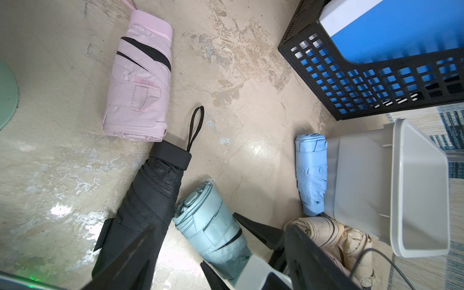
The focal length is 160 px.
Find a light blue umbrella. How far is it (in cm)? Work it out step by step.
Position in the image: (310, 143)
Edges: (296, 174), (327, 174)
Span in pixels = 327 − 296 = 31 px
True span ≈ 6.4 cm
Distance = focal length × true span / span in pixels = 160 × 6.4 / 31 = 33.0 cm
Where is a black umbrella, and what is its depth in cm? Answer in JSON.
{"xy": [145, 208], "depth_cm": 18.9}
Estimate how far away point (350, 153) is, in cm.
34.0
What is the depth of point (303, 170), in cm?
33.5
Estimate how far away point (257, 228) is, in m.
0.220
